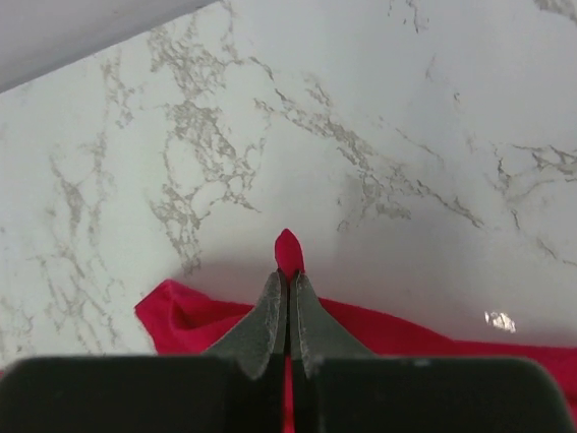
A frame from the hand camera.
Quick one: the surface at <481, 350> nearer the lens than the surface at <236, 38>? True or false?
True.
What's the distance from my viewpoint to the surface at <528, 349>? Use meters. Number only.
0.151
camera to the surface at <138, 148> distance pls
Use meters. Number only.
0.227
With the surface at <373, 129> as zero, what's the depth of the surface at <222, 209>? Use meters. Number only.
0.030
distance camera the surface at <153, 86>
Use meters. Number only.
0.223
